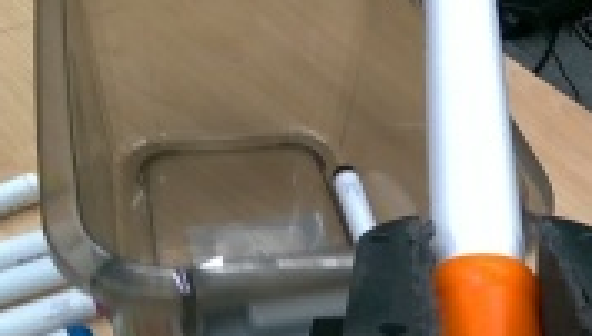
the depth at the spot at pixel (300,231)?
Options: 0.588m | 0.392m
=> 0.392m
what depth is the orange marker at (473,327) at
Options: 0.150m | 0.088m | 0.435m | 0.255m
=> 0.088m
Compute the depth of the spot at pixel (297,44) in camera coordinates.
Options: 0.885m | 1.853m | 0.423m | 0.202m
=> 0.423m
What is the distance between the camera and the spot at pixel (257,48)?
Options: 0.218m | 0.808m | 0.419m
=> 0.419m
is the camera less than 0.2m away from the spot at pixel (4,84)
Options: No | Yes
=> No
